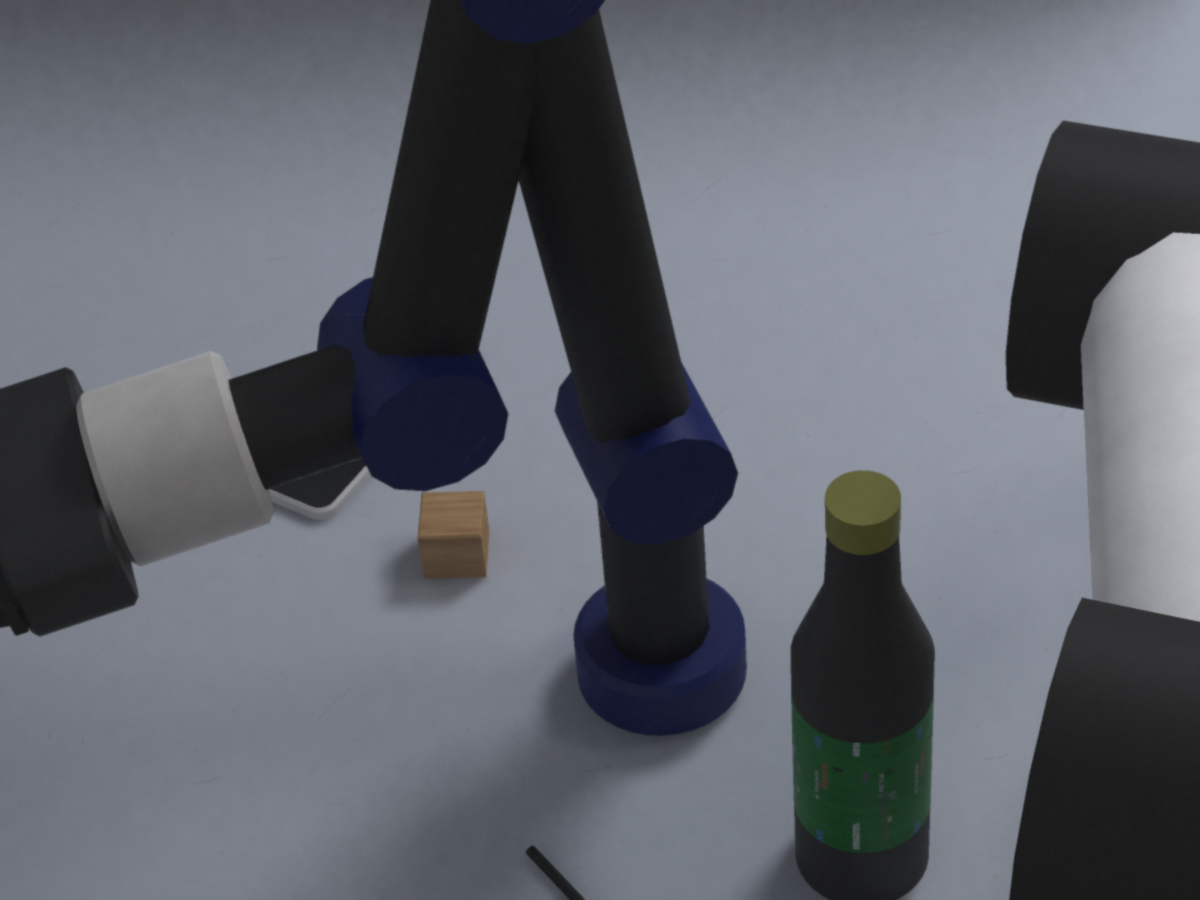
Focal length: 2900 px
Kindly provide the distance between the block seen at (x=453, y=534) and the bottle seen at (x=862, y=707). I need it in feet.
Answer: Around 1.0 feet, point to point.
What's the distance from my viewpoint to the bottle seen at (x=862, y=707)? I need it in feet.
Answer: It's roughly 3.9 feet from the lens.
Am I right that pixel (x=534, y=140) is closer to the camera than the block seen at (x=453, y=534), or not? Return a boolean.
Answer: true
